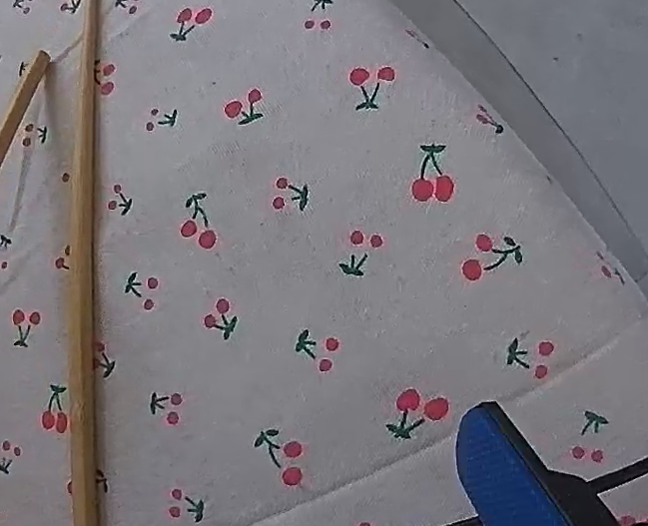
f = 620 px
Query: How much distance separates the camera from the surface at (178, 18)? (Unit: mm)
Result: 215
Query: Along the viewing direction, how far away is the surface at (575, 55)? (Unit: mm)
Result: 434
Query: So how far away from us is the surface at (364, 150) in this picture? (Unit: mm)
Result: 186
Query: Which is farther out, the surface at (159, 48) or the surface at (506, 301)?
Result: surface at (159, 48)
Query: Distance from the surface at (159, 48) to the surface at (506, 301)? (Unit: mm)
Result: 153
Query: the surface at (40, 200) further than 400 millimeters from cam
Return a boolean.
Result: false
Query: Report the depth value at the surface at (378, 19). (Unit: mm)
Result: 193
Query: Based on this photo, what's the distance between the surface at (364, 150) and the surface at (178, 18)? (Unit: mm)
Result: 93
